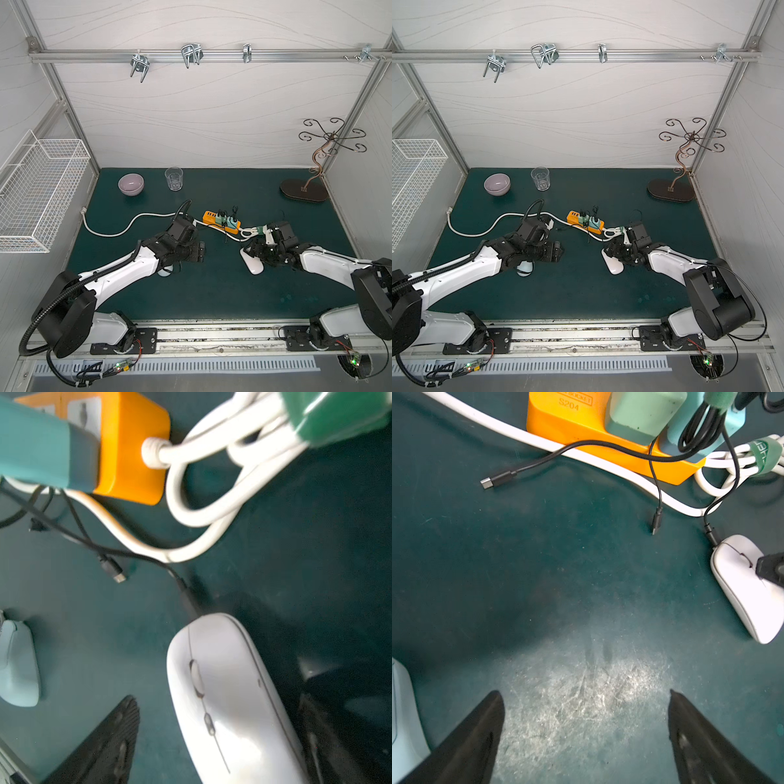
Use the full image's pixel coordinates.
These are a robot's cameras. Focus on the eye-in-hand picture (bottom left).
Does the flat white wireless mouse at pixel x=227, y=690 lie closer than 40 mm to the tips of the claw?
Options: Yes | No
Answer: Yes
